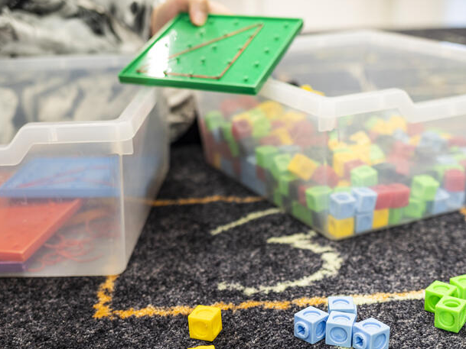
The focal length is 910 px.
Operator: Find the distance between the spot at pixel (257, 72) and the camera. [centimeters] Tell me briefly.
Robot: Close to 84.5 centimeters.
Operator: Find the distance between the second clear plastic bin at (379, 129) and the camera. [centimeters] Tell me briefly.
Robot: Close to 84.8 centimeters.
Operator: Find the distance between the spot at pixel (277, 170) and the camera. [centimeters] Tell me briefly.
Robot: Close to 91.5 centimeters.
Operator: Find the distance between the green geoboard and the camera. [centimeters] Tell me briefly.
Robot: Close to 89.4 centimeters.
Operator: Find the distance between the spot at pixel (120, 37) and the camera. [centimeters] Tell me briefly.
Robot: Close to 105.0 centimeters.
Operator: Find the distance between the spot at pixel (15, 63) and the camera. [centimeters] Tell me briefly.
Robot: Close to 99.7 centimeters.
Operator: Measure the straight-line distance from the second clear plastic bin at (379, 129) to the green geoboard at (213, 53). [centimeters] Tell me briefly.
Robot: Straight line: 18.1 centimeters.
